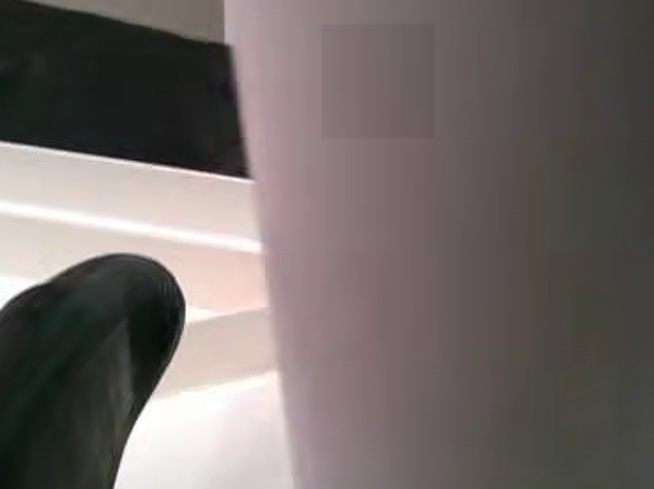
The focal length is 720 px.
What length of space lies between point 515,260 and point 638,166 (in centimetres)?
1.2

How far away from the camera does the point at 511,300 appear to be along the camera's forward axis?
0.054m

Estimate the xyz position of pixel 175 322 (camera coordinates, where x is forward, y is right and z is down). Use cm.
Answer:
(9.5, -2.0, 1.0)

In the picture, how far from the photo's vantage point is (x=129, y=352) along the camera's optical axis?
0.081 meters

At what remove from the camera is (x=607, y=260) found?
0.153 ft

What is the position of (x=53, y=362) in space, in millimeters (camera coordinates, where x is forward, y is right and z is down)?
(68, -26, 11)

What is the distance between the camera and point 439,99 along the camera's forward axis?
0.173 ft

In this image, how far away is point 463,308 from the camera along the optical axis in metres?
0.059

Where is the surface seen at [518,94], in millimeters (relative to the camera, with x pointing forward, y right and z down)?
(46, 12, -10)

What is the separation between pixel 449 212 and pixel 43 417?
0.132ft

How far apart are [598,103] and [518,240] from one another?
0.041 ft

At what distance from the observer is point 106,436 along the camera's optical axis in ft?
0.245

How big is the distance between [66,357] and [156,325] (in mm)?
18

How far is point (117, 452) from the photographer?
80mm

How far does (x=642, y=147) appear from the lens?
4.2cm

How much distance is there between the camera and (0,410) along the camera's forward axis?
61mm
